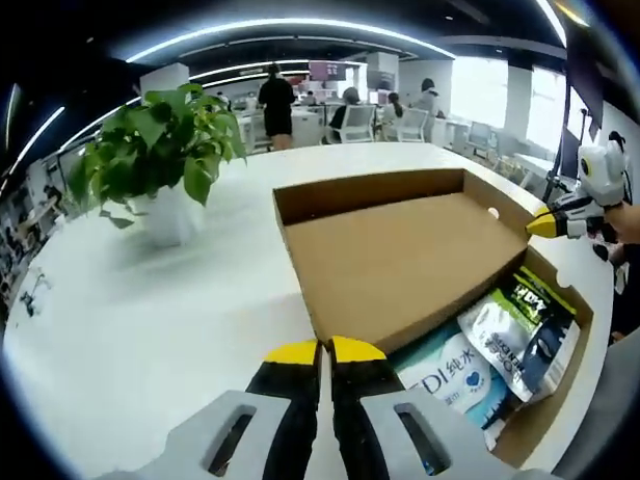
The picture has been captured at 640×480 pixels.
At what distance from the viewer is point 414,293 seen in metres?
0.158

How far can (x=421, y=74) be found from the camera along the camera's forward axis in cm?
430.7

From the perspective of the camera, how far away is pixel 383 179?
240mm

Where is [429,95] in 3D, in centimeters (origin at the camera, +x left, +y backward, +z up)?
(-171.9, -260.3, 231.0)

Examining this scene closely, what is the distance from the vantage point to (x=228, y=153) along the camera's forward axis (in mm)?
388

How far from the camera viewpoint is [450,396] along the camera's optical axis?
125 mm

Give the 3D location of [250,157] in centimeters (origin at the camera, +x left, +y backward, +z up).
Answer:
(28.8, -83.7, 34.3)

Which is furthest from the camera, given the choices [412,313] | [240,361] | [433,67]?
[433,67]

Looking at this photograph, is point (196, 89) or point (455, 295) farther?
point (196, 89)

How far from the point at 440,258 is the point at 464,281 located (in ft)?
0.110

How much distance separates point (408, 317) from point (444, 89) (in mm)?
6237

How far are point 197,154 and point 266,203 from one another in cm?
20.8

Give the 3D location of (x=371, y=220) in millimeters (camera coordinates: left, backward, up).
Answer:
(-55, -229, 21)

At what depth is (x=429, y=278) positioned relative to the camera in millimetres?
168

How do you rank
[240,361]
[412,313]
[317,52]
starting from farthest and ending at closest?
[317,52]
[240,361]
[412,313]

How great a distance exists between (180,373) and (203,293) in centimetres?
12.5

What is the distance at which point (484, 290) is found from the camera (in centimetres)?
18.5

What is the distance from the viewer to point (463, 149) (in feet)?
12.081

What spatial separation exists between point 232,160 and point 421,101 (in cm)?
339.8

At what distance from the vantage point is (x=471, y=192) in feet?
0.878

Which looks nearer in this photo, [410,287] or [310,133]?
[410,287]

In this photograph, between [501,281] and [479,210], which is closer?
[501,281]

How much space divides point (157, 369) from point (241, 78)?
6.813 m
